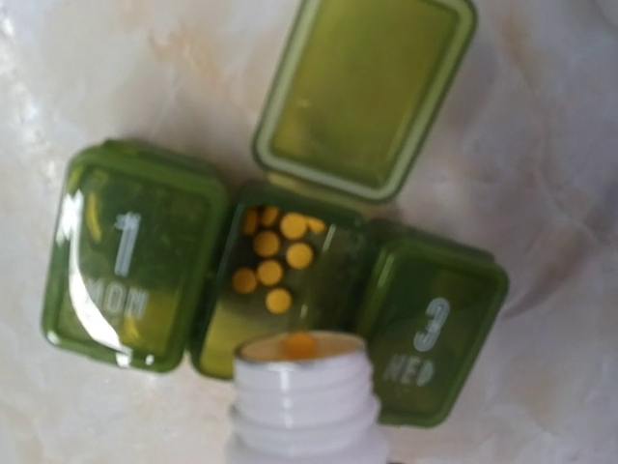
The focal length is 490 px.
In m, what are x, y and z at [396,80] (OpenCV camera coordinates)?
(0.016, -0.026, 0.081)

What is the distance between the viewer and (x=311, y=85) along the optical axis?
0.081 m

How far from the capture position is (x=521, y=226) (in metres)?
0.119

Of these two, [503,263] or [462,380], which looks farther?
[503,263]

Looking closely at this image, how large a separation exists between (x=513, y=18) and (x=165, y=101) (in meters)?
0.080

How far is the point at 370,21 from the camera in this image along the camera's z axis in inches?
2.99

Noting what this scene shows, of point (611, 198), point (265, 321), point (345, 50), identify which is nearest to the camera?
point (345, 50)

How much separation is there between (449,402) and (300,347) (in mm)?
45

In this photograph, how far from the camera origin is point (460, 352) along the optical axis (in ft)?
0.323

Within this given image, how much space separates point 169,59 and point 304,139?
0.118 feet

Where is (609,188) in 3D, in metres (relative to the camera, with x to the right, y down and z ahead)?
(0.082, -0.012, 0.119)

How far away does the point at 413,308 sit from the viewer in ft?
0.308

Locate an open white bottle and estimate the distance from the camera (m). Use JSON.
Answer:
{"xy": [304, 396], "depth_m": 0.072}

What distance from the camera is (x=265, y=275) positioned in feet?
0.310

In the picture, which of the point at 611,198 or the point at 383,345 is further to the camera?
the point at 611,198

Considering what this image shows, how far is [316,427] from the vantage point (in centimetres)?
7.1

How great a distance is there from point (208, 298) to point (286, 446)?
0.107 ft

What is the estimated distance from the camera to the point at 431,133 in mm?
109
